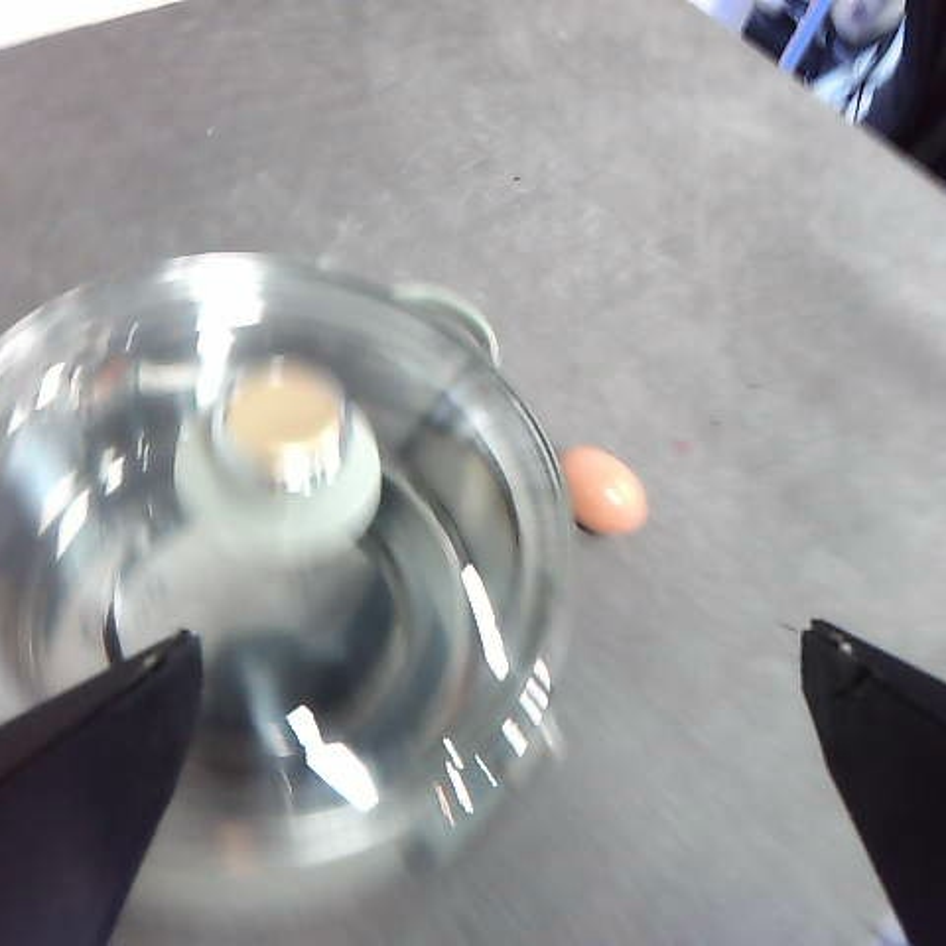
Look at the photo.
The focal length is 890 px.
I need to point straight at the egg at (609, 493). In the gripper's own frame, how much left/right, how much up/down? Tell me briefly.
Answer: Move the gripper 62 mm right and 120 mm down.
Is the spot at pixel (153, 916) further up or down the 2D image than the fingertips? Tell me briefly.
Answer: The spot at pixel (153, 916) is further down in the 2D image.
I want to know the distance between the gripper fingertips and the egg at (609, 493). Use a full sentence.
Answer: Distance from the claw tips to the egg at (609, 493) is estimated at 391 mm.
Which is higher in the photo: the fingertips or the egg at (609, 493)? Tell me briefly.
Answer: In the photo, the egg at (609, 493) appears higher than the fingertips.
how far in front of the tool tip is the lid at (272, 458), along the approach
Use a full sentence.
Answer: For the fingertips to be even with the lid at (272, 458), the arm must advance 161 mm.
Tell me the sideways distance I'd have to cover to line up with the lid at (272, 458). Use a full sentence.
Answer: The lateral move that lines the hand up with the lid at (272, 458) is 75 mm left.
